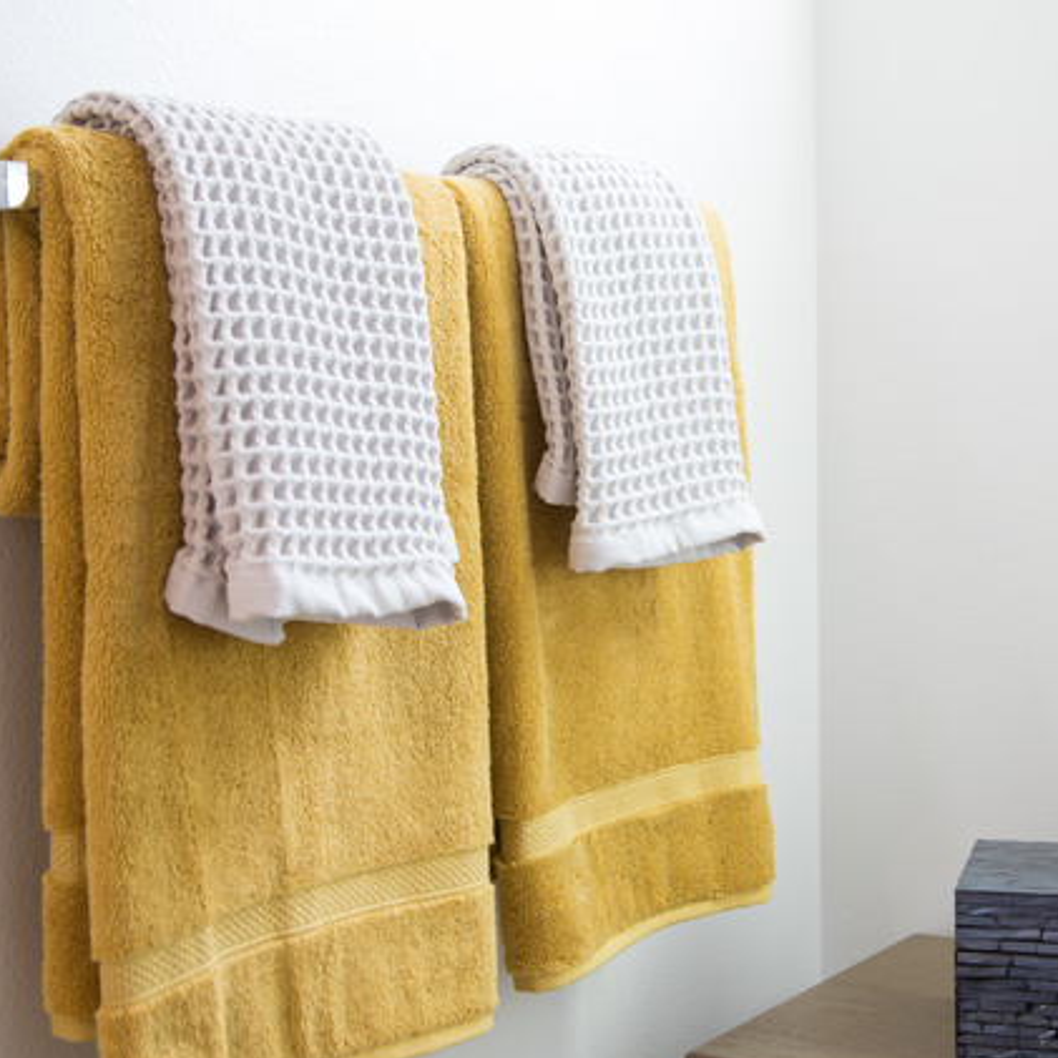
[request] In this picture, how far from the camera is the yellow towel located at (599, 684), in meters? Roughly is fine. Leave out the unit.
[reply] 1.6
[request] ok so the point at (338, 33) and the white waffle hand towel located at (295, 370), which one is further away from the camera in this shot
[reply] point at (338, 33)
[request] So which is further, the point at (1016, 795) or the point at (403, 332)?
[reply] point at (1016, 795)
[request] What's the depth of the large yellow bath towel located at (209, 740) in this frame, in meters? Roughly is fine. Leave out the unit.
[reply] 1.3
[request] Can you tell how far the point at (340, 800) is from the camera, in meters? Roughly is fine. Leave out the unit.
[reply] 1.3
